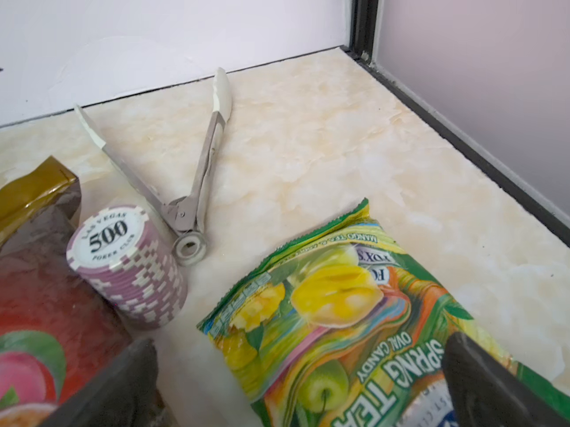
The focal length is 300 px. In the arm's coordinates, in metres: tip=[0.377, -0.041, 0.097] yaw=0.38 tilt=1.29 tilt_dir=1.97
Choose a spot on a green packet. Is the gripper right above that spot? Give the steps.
Green packet: at (330, 329)
Where the gripper would land: (303, 386)
Error right in the picture ≈ 0.013 m
Error up in the picture ≈ 0.022 m
Picture right, in the arm's axes = (cos(yaw), sin(yaw)) = (cos(0.38), sin(0.38)) = (0.929, 0.371)
Picture up, in the arm's axes = (-sin(yaw), cos(yaw)) = (-0.371, 0.929)
Move = error right × picture right + error up × picture up = 0.013 × (0.929, 0.371) + 0.022 × (-0.371, 0.929) = (0.004, 0.025) m
Target = tip + move = (0.377, -0.041) + (0.004, 0.025) = (0.381, -0.016) m
Distance to move = √(0.004² + 0.025²) = 0.025 m
Lined up (within 0.02 m)? 0.025 ≥ 0.02, so no
